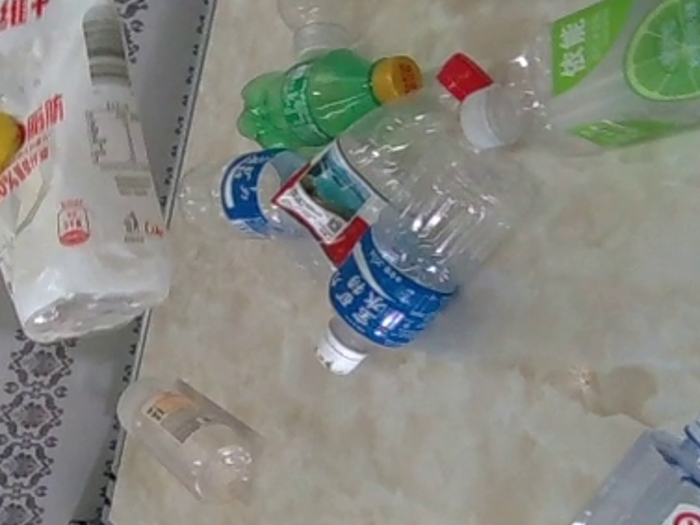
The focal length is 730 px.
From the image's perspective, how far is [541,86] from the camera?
0.368 m

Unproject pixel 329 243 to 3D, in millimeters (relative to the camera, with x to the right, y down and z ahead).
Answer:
(-14, -12, 491)

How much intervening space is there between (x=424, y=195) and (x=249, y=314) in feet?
0.793

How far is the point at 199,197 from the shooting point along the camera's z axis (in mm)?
716

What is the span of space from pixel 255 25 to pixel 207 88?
0.289 ft

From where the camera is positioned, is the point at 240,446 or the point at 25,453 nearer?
the point at 240,446

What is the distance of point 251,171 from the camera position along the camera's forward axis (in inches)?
21.04

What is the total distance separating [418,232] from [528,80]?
3.81 inches

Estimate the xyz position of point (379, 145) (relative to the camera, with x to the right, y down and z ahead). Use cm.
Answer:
(1.7, -7.0, 45.6)

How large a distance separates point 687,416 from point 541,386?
77 millimetres

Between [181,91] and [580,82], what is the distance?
59.7 cm

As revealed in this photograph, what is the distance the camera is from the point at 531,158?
428mm

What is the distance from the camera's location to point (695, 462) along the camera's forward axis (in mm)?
283

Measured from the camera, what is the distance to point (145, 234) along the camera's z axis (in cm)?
25.2

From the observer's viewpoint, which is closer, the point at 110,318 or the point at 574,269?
the point at 110,318

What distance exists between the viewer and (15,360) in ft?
2.497

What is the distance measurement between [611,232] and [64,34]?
0.272 metres

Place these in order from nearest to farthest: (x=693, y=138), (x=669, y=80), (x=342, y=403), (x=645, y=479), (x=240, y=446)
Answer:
(x=645, y=479) < (x=669, y=80) < (x=693, y=138) < (x=342, y=403) < (x=240, y=446)

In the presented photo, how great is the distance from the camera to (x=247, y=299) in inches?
24.39

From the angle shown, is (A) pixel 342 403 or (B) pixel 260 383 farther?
(B) pixel 260 383

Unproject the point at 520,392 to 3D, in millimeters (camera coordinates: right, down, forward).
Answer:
(92, 71, 402)

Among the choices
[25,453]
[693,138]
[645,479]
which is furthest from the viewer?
[25,453]

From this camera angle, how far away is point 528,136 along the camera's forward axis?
0.402m
